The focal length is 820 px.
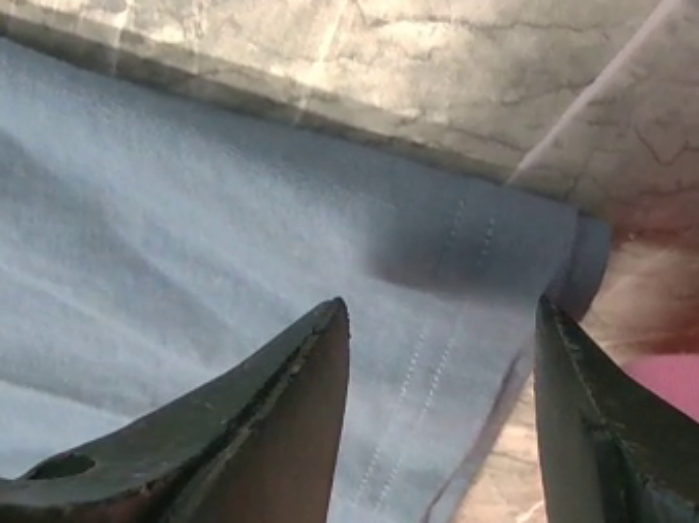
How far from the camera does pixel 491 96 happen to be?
5.46 inches

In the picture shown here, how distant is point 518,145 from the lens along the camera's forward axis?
5.73 inches

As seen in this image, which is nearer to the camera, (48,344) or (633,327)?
(633,327)

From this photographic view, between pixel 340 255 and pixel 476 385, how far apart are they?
0.04 metres

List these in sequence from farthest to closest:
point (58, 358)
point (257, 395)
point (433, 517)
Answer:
point (433, 517)
point (58, 358)
point (257, 395)

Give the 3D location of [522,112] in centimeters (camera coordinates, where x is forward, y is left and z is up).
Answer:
(14.0, -3.0, 2.6)

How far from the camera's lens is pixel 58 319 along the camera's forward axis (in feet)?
0.69

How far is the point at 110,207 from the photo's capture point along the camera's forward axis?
0.18 meters

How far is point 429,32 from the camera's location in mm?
133

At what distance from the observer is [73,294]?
19.8 centimetres

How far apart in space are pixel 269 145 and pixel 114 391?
0.334 feet

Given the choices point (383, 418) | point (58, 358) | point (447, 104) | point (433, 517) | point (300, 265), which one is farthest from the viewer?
point (433, 517)

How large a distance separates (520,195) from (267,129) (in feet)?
0.16

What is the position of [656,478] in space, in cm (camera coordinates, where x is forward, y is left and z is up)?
(6.9, -2.7, -1.9)

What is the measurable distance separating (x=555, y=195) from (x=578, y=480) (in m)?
0.07

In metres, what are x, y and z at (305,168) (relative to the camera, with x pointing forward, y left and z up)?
(0.157, 0.008, 0.018)

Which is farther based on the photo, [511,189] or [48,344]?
[48,344]

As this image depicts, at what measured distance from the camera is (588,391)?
0.319ft

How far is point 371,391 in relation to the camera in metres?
0.19

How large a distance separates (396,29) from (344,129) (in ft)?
0.08

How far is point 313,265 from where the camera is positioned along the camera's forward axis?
0.17 m

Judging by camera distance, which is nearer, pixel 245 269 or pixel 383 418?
pixel 245 269
